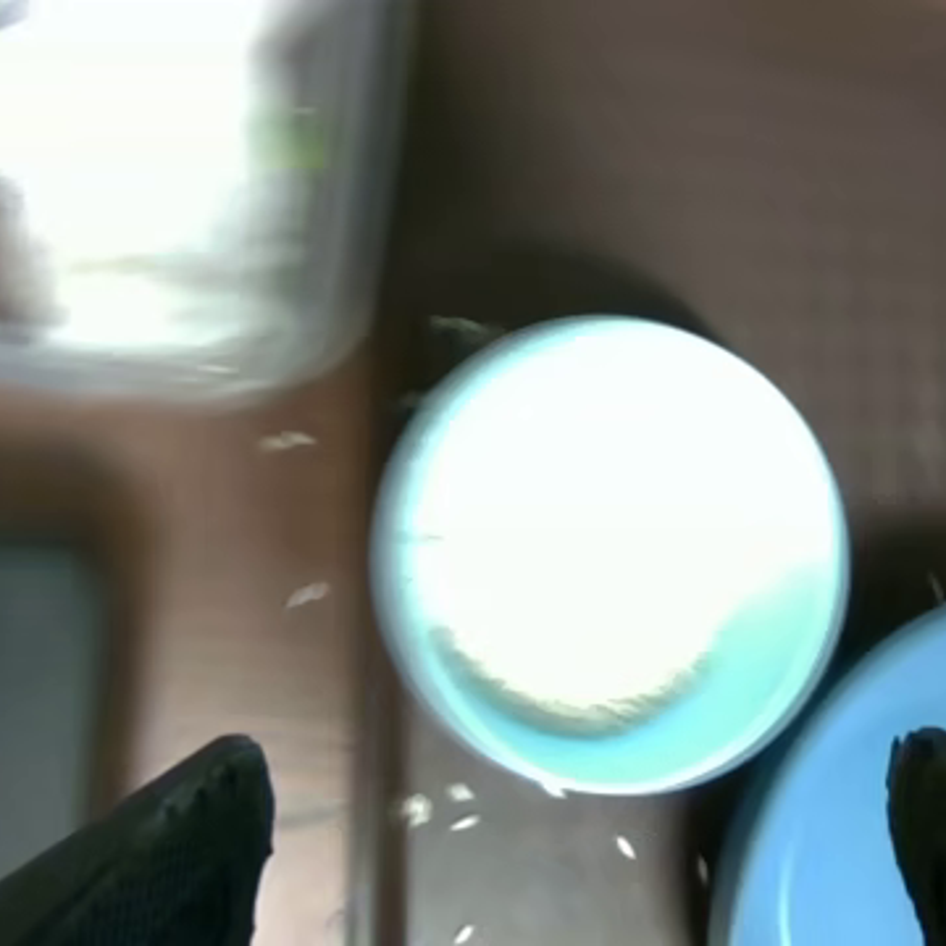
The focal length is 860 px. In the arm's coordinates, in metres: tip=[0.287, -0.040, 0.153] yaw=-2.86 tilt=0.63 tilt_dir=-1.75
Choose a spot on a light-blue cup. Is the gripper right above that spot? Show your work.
Light-blue cup: pixel (603, 398)
Spot straight below the gripper: (420, 656)
Offset right in the picture ≈ 0.051 m
Offset up in the picture ≈ 0.071 m
Picture right, in the arm's axes = (cos(yaw), sin(yaw)) = (cos(-2.86), sin(-2.86)) = (-0.961, -0.278)
Picture up, in the arm's axes = (-sin(yaw), cos(yaw)) = (0.278, -0.961)
Move = offset right * picture right + offset up * picture up = 0.051 * (-0.961, -0.278) + 0.071 * (0.278, -0.961) = (-0.029, -0.082) m
Goal = tip + move = (0.287, -0.040) + (-0.029, -0.082) = (0.258, -0.122) m
Distance to move = sqrt((-0.029)^2 + (-0.082)^2) = 0.087 m
Lined up (within 0.02 m)? 0.087 >= 0.02, so no
